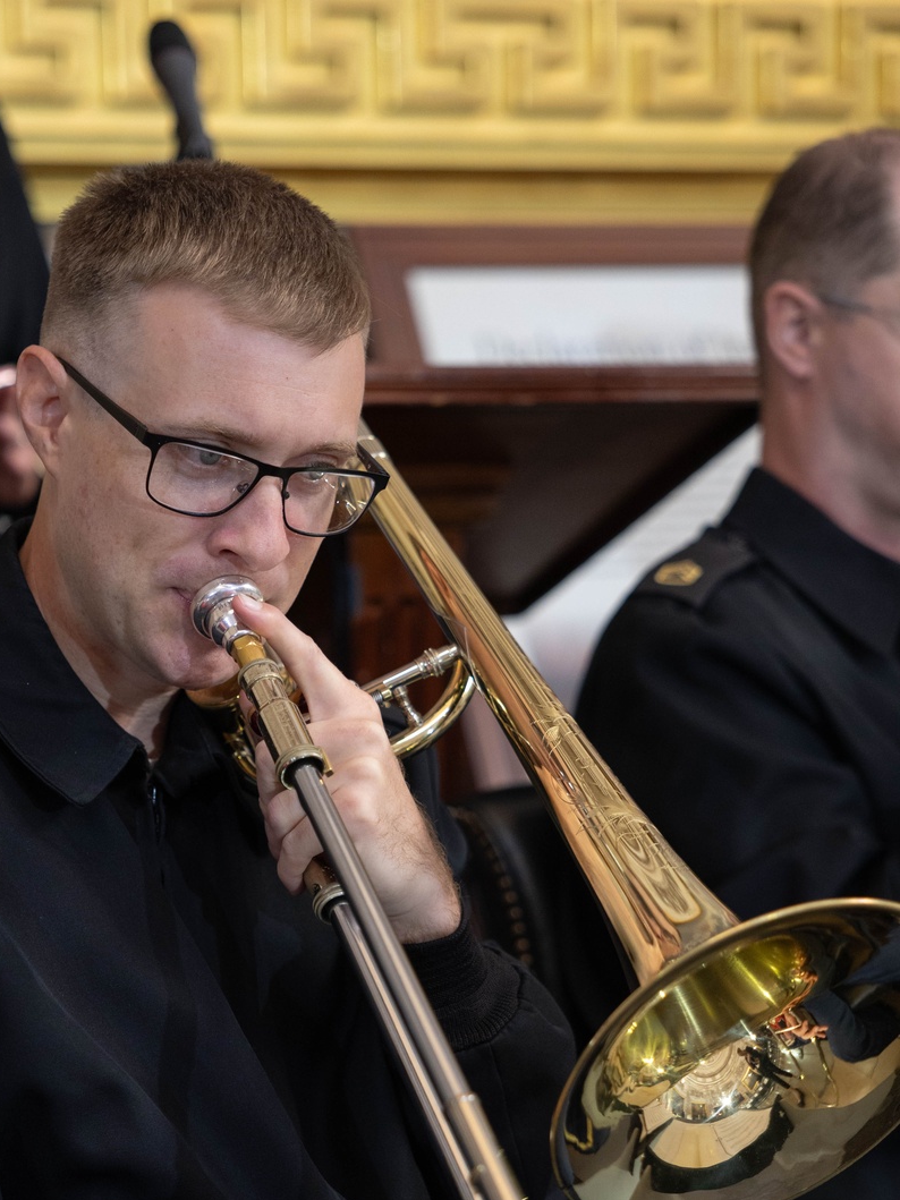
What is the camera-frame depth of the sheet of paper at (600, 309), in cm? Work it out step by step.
Opposite edges: (413, 315), (749, 311)
Real size across the line of sight ≈ 27.2 cm
Size in pixels = √((749 − 413)² + (315 − 311)²) = 336 px
Focal length ≈ 6630 px
Depth = focal length × real size ÷ size in pixels = 6630 × 27.2 ÷ 336 = 536.7 cm
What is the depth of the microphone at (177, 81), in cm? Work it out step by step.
Opposite edges: (163, 20), (198, 159)
Real size across the line of sight ≈ 8.6 cm
Size in pixels = √((198 − 163)² + (159 − 20)²) = 143 px
Depth = focal length × real size ÷ size in pixels = 6630 × 8.6 ÷ 143 = 398.7 cm
